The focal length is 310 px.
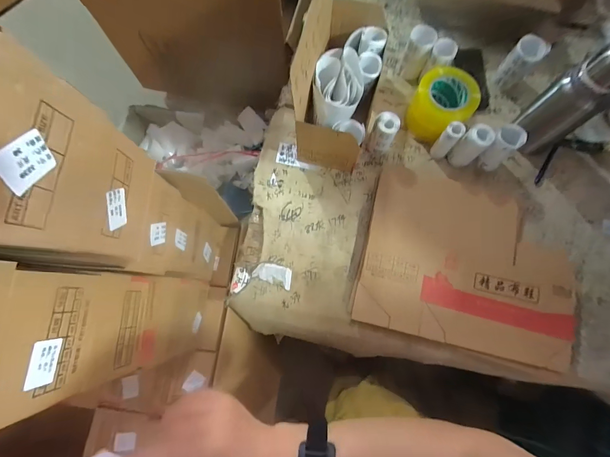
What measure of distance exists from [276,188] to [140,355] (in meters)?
0.40

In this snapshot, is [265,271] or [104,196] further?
[265,271]

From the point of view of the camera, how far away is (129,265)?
0.37 meters

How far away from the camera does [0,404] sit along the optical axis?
0.24 meters

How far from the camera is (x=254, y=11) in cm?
102.9

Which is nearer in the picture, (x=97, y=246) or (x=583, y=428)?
(x=97, y=246)

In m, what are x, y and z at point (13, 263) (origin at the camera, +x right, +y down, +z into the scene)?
(-0.231, 0.028, 0.246)

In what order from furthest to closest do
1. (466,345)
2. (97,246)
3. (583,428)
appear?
(583,428) > (466,345) > (97,246)

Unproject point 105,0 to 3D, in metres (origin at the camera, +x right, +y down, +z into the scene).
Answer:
(-0.574, -0.655, 0.893)

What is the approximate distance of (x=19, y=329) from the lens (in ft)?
0.84

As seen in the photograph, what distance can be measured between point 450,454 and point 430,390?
1036mm

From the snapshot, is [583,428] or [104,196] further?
[583,428]

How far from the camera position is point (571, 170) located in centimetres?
68.8

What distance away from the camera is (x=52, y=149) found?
0.754 feet

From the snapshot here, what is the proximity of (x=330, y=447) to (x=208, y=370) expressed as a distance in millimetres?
406

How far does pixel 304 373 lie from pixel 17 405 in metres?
0.90

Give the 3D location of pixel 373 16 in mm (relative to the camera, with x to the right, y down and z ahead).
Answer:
(149, -460, 672)

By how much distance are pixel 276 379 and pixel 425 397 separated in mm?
658

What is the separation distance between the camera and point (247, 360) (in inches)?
28.39

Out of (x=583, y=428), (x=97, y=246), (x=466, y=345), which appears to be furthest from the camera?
(x=583, y=428)

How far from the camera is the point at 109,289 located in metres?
0.37

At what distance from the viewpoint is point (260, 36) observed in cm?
107.9

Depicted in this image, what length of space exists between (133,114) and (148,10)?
32.1cm
